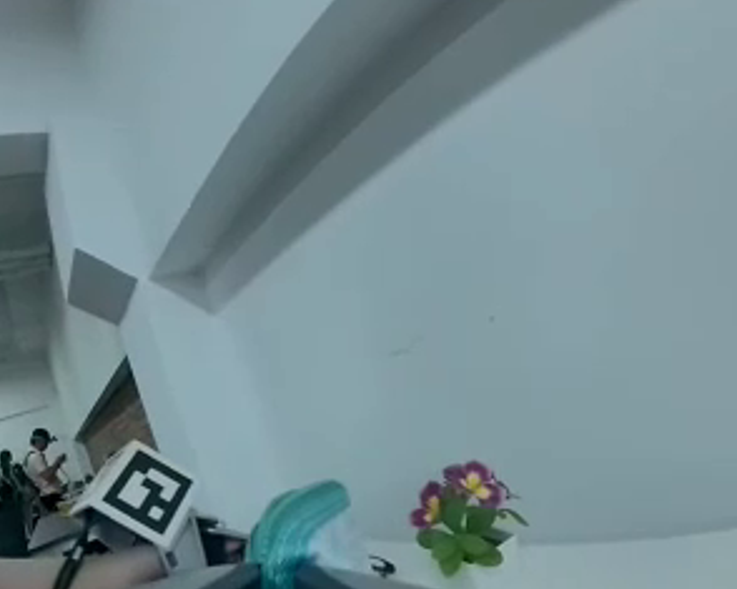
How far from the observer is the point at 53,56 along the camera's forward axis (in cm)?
110.9

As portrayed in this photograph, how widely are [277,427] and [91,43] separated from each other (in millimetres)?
1534

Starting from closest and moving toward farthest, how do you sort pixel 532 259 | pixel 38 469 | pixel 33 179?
pixel 532 259
pixel 33 179
pixel 38 469

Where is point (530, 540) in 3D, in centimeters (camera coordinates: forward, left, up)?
(51.1, -27.0, -36.2)

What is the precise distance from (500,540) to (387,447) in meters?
0.374

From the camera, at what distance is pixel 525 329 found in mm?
519

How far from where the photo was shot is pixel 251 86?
1.884ft

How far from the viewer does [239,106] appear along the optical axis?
600 millimetres

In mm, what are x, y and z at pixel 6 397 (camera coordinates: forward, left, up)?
(3882, 5335, -1307)

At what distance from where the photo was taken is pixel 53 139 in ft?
3.105

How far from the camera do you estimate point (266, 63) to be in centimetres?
54.5

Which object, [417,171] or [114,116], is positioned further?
[114,116]

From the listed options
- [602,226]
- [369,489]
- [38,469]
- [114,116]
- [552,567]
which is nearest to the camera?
[552,567]

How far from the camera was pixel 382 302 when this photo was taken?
0.669 metres

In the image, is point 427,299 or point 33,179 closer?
point 427,299

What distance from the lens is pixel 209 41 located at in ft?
2.084

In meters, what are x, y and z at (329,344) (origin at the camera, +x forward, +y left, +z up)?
(0.763, 0.077, -0.100)

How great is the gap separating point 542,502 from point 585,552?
14.7 cm

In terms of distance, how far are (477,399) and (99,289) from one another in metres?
1.112

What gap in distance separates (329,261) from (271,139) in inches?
9.92

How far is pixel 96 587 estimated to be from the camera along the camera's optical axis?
0.164 metres

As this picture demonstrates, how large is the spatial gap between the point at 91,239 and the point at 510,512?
1136 mm

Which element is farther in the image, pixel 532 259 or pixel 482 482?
pixel 532 259
